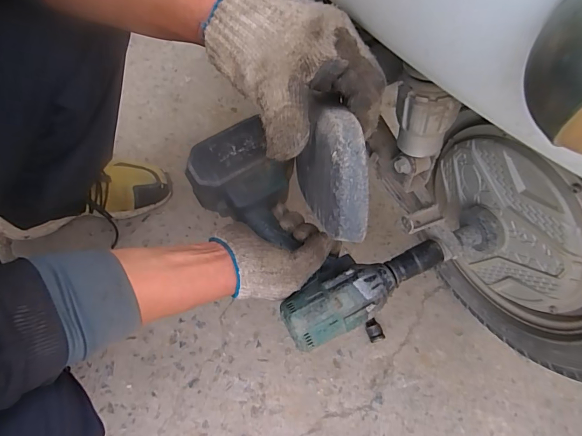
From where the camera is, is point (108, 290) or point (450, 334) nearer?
point (108, 290)

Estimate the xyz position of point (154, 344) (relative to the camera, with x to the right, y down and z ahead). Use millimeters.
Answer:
(-214, 198, 578)

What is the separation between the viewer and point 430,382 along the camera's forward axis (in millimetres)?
575

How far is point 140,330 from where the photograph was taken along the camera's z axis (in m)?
0.586

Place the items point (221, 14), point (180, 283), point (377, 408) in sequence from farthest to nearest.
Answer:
point (377, 408), point (180, 283), point (221, 14)

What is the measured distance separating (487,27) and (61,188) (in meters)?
0.539

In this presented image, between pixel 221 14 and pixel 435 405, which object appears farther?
pixel 435 405

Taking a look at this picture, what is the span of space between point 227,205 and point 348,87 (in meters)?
0.207

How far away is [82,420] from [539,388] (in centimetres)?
60.7

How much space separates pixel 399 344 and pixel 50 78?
0.570 metres

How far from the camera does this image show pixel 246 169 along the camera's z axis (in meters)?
0.411

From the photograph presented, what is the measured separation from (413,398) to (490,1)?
54.1cm

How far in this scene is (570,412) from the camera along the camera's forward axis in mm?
565

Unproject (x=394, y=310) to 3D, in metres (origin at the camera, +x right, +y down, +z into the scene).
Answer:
(0.163, 0.147, 0.609)

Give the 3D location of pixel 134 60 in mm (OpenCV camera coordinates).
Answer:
(-335, -336, 794)

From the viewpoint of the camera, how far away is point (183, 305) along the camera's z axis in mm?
348

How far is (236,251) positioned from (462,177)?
0.273 metres

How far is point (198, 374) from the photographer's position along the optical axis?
0.560 m

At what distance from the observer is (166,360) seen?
0.567 m

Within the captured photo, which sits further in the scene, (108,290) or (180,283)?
(180,283)

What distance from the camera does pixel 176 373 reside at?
1.840 feet

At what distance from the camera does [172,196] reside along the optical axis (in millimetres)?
671

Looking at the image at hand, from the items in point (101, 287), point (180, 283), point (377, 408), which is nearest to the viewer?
point (101, 287)
